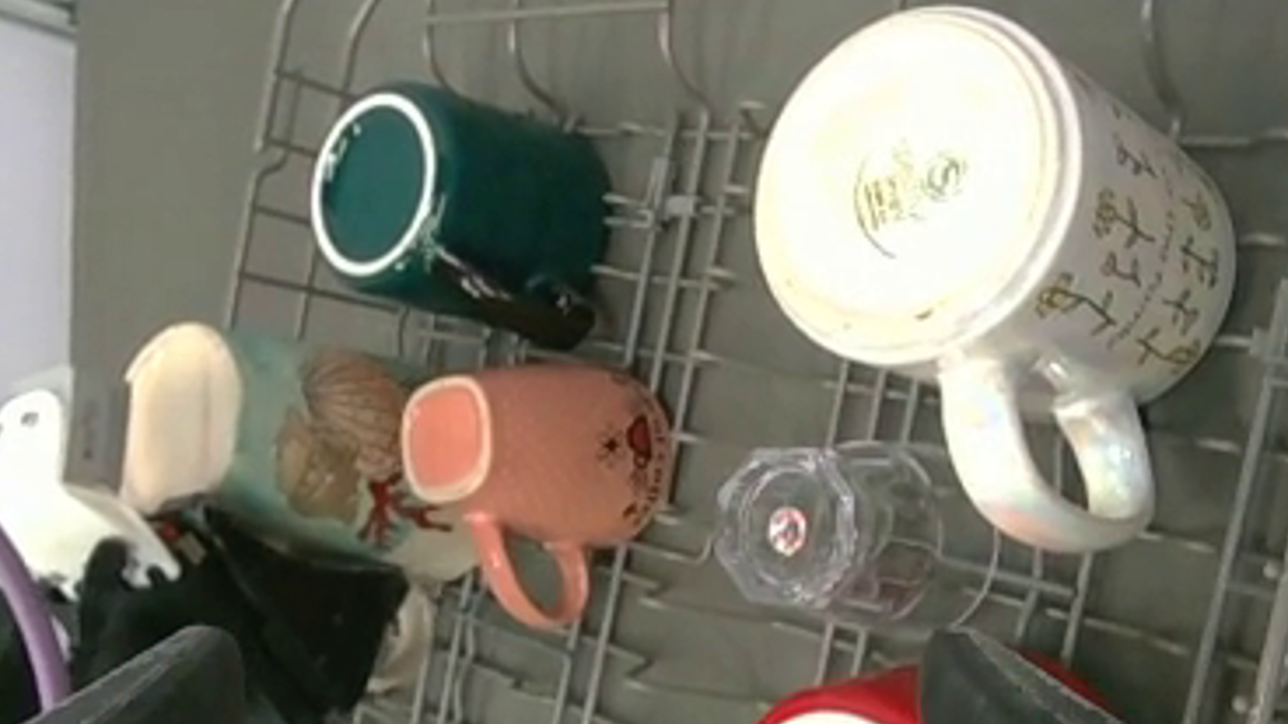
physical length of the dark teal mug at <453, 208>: 119 mm
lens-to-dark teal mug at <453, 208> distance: 507 mm
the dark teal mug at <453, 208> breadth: 82 mm
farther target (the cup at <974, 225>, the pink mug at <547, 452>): the pink mug
